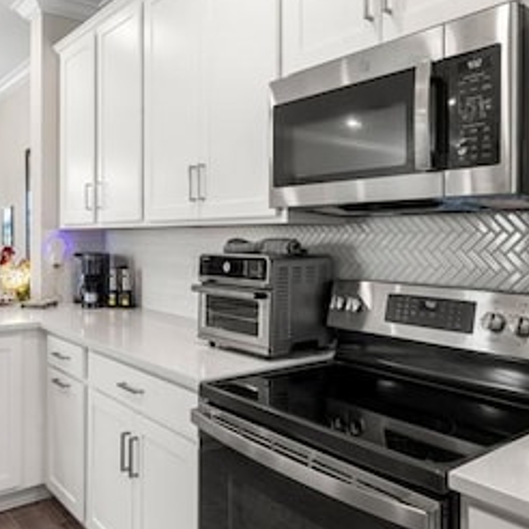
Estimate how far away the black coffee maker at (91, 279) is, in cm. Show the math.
Edges: (92, 251), (94, 307)
Physical size ≈ 31.3 cm
Size in pixels = √((94 − 92)² + (307 − 251)²) = 56 px
Focal length ≈ 590 px
Depth = focal length × physical size ÷ size in pixels = 590 × 31.3 ÷ 56 = 329.8 cm
